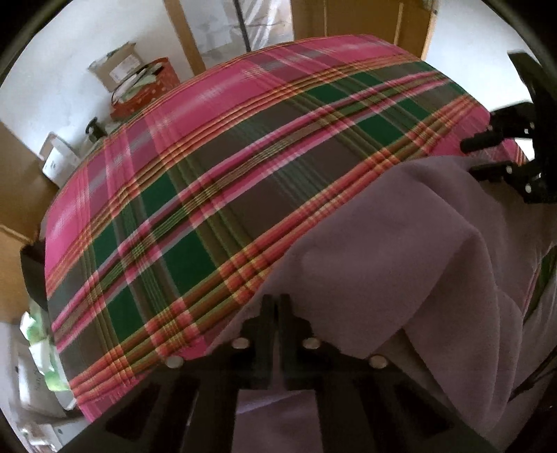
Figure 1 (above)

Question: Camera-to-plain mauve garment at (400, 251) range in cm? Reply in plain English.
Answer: The depth is 10.6 centimeters.

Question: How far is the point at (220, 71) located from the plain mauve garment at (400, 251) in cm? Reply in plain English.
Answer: ~30.5 centimeters

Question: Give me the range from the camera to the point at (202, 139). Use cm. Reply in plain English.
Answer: Roughly 17.1 centimeters.

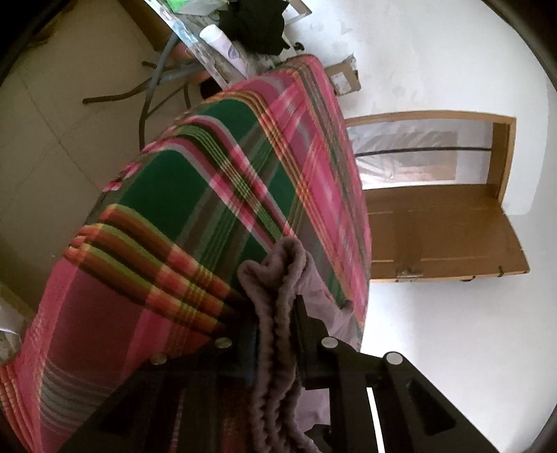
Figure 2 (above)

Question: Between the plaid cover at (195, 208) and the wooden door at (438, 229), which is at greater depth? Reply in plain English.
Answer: The wooden door, by depth.

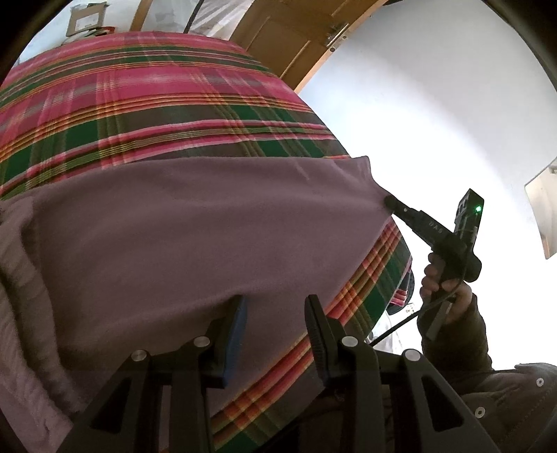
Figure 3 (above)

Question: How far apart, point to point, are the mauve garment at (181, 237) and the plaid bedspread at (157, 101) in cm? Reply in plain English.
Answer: It comes to 17.6 centimeters.

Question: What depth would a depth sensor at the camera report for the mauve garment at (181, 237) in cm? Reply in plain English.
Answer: Its depth is about 13.2 centimeters.

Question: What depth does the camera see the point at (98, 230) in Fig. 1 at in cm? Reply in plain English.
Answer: 15.7 centimeters from the camera.

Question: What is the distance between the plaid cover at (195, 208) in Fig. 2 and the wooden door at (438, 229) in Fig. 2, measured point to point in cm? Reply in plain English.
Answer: 174.8 centimeters

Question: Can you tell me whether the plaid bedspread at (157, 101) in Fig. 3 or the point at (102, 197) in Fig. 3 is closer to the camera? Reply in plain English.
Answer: That's the point at (102, 197) in Fig. 3.

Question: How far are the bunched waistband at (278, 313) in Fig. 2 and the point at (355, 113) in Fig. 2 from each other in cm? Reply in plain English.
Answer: approx 151.0 centimeters

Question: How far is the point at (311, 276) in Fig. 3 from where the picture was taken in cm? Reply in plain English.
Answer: Roughly 17.6 centimeters.

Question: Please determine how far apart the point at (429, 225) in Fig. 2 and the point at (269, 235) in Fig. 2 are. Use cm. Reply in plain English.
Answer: approx 170.6 centimeters

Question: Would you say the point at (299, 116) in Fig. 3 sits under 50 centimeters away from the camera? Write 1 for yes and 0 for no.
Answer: 1

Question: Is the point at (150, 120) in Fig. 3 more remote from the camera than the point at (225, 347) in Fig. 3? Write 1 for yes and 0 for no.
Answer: 1

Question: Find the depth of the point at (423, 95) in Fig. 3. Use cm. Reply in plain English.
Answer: Estimated at 66.8 centimeters.

